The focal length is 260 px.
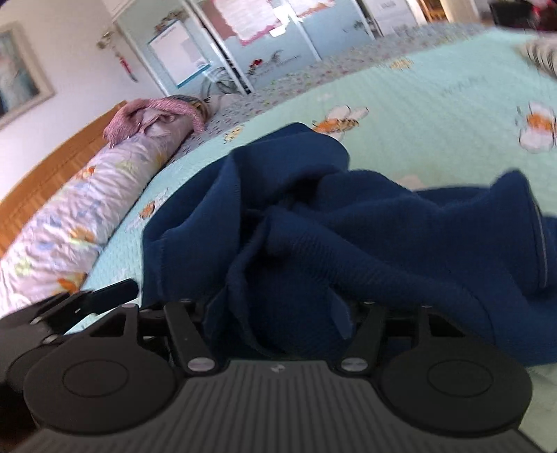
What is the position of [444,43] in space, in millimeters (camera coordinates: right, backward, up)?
(551, -569, 616)

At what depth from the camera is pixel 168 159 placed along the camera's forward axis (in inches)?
46.48

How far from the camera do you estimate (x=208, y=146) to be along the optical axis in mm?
873

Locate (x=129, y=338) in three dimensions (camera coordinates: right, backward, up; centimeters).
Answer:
(-4.4, -6.2, -3.2)

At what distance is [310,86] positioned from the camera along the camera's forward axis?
32.45 inches

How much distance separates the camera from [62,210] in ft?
2.108

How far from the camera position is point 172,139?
116.6cm

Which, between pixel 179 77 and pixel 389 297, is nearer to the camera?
pixel 389 297

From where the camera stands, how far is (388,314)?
3.32 inches

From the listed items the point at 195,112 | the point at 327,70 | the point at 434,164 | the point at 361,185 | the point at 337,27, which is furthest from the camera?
the point at 337,27

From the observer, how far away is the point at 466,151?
233 mm

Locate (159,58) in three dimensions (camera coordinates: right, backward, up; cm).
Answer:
(-115.8, -192.7, 163.8)

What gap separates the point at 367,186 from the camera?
0.159m

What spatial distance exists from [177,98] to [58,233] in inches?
40.28

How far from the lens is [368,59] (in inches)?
31.02

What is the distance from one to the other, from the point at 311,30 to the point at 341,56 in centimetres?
109.6

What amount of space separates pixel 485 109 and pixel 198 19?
242.3 cm

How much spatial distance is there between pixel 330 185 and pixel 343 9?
7.687 feet

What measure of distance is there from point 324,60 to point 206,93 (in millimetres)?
1455

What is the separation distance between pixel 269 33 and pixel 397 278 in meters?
2.377

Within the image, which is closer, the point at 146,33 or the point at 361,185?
the point at 361,185

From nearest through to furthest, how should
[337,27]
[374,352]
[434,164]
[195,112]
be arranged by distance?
[374,352] → [434,164] → [195,112] → [337,27]

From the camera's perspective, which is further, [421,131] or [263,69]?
[263,69]
